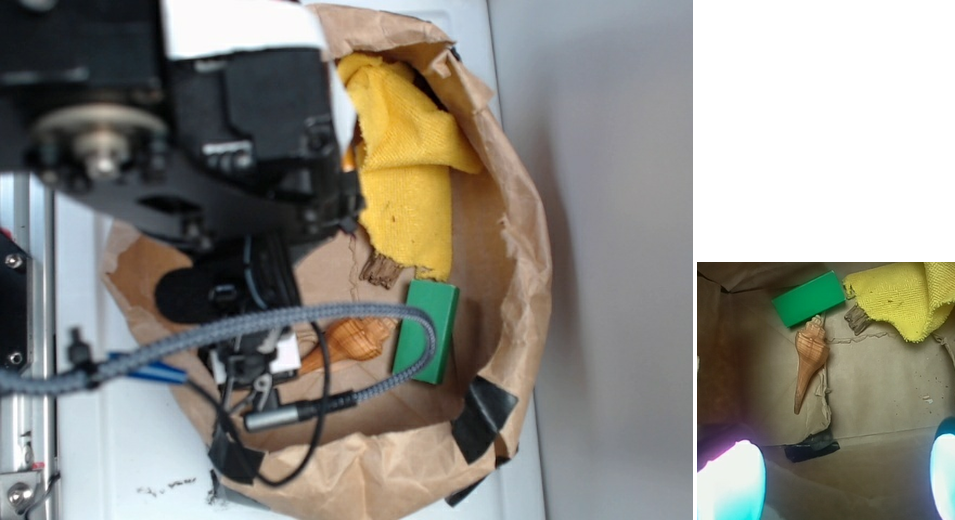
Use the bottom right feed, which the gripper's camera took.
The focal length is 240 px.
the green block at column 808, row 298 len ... 62 mm
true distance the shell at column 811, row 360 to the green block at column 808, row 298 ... 57 mm
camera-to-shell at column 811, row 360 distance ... 195 mm
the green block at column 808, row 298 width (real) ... 29 mm
